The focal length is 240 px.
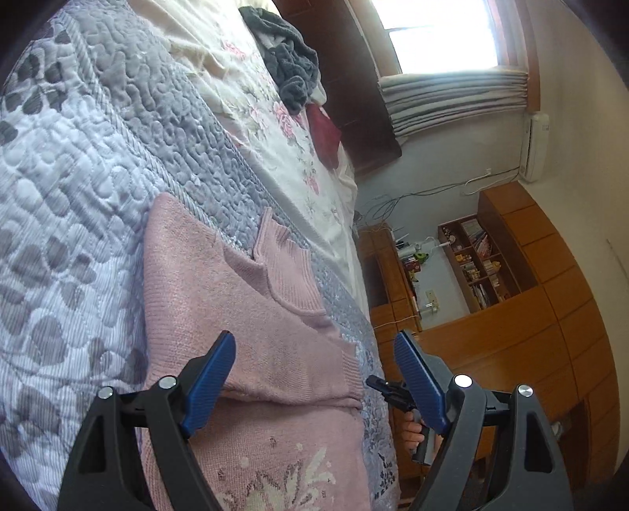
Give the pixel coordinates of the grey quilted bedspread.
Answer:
(79, 197)

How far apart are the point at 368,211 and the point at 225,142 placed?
6.915 feet

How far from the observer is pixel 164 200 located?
0.177 meters

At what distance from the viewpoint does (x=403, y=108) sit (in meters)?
1.387

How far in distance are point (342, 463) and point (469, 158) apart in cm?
248.5

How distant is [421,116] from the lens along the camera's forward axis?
142.0 centimetres

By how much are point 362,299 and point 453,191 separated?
6.289ft

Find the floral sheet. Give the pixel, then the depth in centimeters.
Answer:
(283, 149), 61.2 centimeters

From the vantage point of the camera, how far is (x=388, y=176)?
1.984 m

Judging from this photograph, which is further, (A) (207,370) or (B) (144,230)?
(B) (144,230)

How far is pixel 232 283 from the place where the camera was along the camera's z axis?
0.784 feet

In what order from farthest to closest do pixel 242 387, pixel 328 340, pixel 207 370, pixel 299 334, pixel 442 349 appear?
pixel 442 349 → pixel 328 340 → pixel 299 334 → pixel 242 387 → pixel 207 370

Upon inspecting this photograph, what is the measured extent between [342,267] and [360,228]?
1.788m

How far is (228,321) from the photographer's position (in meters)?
0.207

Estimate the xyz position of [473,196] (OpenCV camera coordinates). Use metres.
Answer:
(1.761, -0.777, 2.167)

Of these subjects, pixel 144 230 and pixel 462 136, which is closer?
pixel 144 230

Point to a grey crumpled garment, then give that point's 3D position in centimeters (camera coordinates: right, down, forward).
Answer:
[291, 67], at (-9.0, -77.8, 70.0)

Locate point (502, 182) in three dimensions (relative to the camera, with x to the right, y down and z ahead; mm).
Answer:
(2111, -946, 1985)

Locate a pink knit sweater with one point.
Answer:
(244, 299)

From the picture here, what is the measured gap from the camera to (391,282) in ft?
6.622

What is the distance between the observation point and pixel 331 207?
935 millimetres
